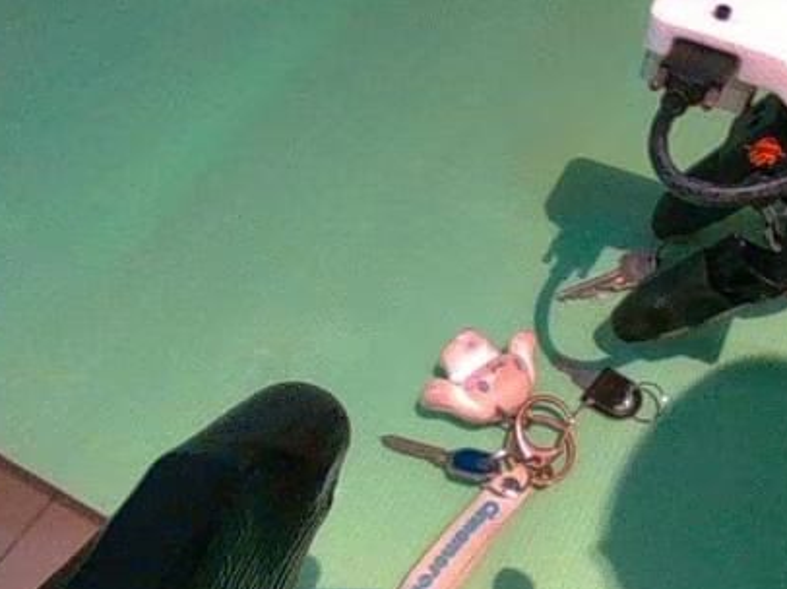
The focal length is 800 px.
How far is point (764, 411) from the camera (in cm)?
31.1
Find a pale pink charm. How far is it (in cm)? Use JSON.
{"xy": [487, 384], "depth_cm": 28.8}
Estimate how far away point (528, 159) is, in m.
0.377
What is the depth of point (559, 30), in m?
0.433
